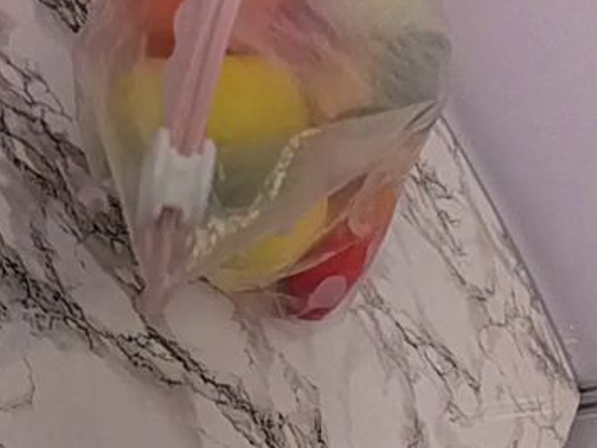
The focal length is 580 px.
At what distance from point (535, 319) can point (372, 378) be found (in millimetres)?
288

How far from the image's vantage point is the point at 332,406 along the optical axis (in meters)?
0.366

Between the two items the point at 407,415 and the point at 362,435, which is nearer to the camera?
the point at 362,435

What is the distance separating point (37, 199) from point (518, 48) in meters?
0.469

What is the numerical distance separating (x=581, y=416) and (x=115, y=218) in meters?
0.619

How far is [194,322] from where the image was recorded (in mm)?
315

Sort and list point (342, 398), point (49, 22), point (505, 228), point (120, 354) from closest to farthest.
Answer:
1. point (120, 354)
2. point (49, 22)
3. point (342, 398)
4. point (505, 228)

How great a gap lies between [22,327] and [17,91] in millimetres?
127

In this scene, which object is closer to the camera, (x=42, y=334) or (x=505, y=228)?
(x=42, y=334)

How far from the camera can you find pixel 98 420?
26.1 cm

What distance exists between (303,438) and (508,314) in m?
0.301

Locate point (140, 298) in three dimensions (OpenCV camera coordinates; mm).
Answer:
(-83, 40, 297)

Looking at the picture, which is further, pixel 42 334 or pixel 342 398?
pixel 342 398

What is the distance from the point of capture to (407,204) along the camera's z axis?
48.8 centimetres

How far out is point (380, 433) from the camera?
39.0 centimetres

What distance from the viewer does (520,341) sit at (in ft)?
1.842

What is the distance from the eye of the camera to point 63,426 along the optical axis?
0.813 ft

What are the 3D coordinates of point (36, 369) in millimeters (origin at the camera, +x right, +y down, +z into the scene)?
(-122, 70, 248)

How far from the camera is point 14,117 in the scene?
0.903 ft

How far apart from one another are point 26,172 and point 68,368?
0.333 feet

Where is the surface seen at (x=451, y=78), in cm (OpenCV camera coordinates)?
(16.5, -15.2, 58.9)

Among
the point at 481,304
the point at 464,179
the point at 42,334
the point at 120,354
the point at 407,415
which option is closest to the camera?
the point at 42,334

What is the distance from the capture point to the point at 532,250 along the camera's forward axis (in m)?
0.633
